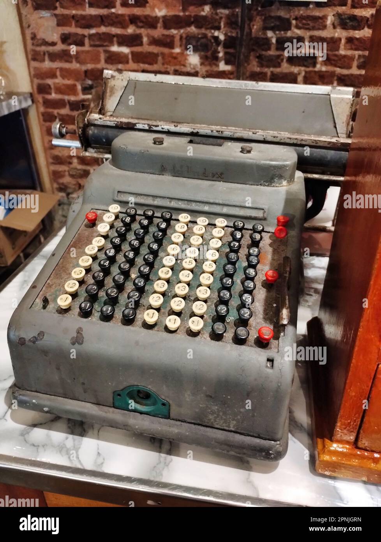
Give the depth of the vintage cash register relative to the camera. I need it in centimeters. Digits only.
59.4
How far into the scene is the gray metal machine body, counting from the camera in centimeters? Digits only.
52.2
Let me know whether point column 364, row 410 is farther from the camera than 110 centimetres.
No.
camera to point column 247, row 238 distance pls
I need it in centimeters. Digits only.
62.4
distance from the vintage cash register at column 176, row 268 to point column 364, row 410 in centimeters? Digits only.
23.7
